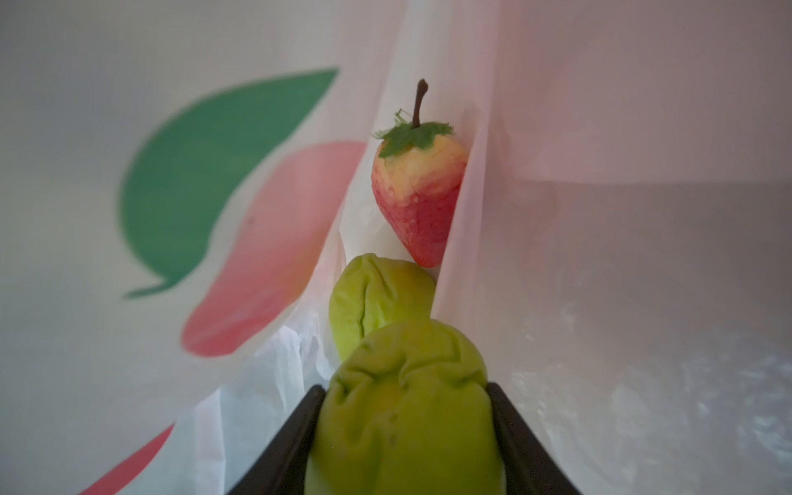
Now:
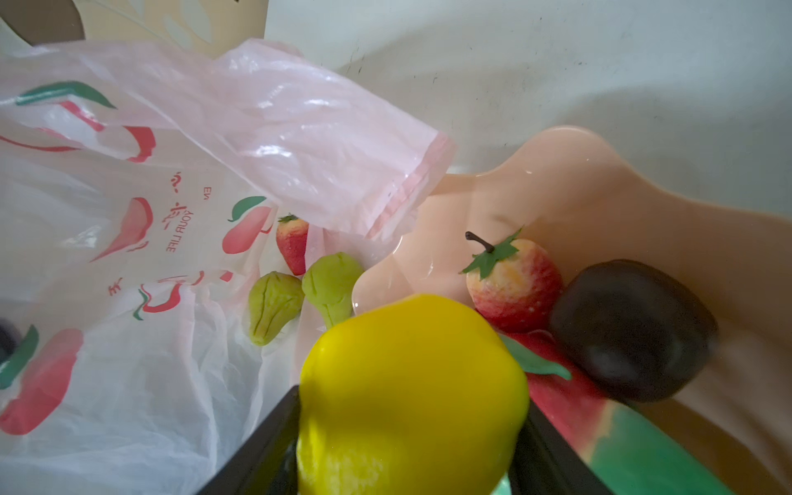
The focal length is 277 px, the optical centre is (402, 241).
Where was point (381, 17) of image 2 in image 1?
out of view
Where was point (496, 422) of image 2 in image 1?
moved
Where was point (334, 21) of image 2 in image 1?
out of view
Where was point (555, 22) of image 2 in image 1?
out of view
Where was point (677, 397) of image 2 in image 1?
out of view
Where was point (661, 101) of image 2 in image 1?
out of view
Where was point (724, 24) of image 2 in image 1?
out of view
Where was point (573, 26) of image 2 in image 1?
out of view
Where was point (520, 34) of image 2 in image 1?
out of view
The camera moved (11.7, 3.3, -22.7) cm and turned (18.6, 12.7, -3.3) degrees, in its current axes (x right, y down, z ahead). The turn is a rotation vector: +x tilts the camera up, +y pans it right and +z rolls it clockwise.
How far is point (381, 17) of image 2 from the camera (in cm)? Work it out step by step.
In image 1: out of view, so can't triangulate
Depth by eye ~ 34.1 cm
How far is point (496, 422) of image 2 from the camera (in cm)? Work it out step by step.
In image 1: it moved, so can't triangulate
Depth by eye ~ 7.4 cm
